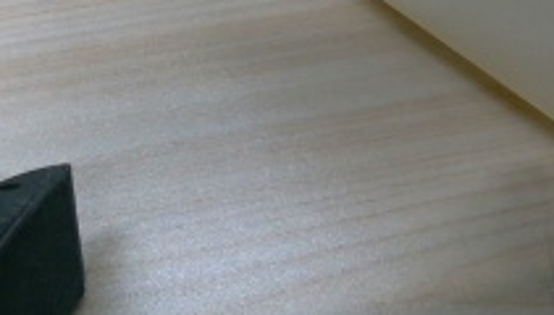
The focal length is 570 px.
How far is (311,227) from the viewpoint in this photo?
0.130 m

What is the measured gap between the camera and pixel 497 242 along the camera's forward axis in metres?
0.130

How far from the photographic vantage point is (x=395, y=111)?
0.144 metres

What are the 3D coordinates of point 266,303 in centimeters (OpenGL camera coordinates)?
(-0.2, -3.1, -12.3)

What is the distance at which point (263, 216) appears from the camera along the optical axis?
13.1 centimetres

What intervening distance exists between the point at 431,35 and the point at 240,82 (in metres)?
0.054

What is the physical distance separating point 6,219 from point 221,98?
7.4 cm

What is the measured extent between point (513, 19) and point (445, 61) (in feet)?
0.090

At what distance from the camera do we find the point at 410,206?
0.437 ft

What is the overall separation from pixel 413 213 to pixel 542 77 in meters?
0.042

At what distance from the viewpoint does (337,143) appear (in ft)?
0.458

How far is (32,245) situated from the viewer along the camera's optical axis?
0.266ft

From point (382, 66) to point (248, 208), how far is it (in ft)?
0.171

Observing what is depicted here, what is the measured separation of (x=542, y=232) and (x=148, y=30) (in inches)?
4.36

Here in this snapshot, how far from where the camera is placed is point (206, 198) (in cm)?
13.3

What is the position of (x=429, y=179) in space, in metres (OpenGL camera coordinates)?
(0.036, -0.005, -0.136)

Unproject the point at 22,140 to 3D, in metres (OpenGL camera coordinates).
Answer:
(-0.062, 0.004, -0.139)

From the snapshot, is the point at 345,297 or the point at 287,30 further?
the point at 287,30

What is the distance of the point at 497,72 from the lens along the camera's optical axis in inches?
5.38
